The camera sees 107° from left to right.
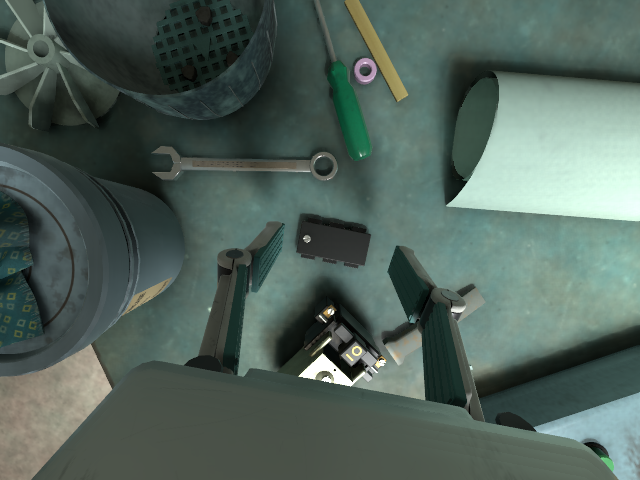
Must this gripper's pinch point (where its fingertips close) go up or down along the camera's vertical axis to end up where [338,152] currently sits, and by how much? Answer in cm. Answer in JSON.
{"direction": "up", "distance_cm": 9.8}

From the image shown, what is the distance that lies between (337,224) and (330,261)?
0.122 ft

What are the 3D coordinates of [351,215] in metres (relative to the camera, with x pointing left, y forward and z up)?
(-0.031, 0.237, 0.024)

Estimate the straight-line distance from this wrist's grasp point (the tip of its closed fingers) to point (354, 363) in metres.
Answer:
0.097

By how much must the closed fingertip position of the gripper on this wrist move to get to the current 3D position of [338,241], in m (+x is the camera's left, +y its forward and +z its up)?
(-0.005, 0.057, 0.011)

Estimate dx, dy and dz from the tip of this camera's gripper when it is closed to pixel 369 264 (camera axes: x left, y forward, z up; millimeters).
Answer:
(-38, 69, -13)

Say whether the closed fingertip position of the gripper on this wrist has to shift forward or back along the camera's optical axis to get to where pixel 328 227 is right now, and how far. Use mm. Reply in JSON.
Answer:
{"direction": "forward", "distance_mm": 56}

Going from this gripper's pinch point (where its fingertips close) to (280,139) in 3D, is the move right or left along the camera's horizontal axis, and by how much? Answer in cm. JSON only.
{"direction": "left", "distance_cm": 5.1}

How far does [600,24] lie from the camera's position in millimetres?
220

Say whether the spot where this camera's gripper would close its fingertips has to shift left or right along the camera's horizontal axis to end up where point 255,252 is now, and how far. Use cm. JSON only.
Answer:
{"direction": "left", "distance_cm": 4.9}

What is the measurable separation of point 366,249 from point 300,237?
6.5 centimetres

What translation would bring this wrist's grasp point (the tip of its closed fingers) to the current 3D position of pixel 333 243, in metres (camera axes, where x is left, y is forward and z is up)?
(0.000, 0.058, 0.009)

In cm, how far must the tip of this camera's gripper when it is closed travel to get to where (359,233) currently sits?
6.5

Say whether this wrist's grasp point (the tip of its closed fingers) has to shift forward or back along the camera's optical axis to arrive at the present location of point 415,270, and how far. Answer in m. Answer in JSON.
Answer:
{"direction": "back", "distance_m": 0.025}

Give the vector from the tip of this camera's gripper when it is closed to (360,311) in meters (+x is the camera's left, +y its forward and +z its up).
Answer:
(-0.029, 0.074, -0.061)

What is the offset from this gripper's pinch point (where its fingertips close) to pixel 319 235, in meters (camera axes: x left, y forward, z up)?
(0.013, 0.057, 0.017)

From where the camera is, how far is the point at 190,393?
0.142ft

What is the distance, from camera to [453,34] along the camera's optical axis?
221 millimetres

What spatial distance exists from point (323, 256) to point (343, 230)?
1.25 inches

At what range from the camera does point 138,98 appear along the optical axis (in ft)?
0.556
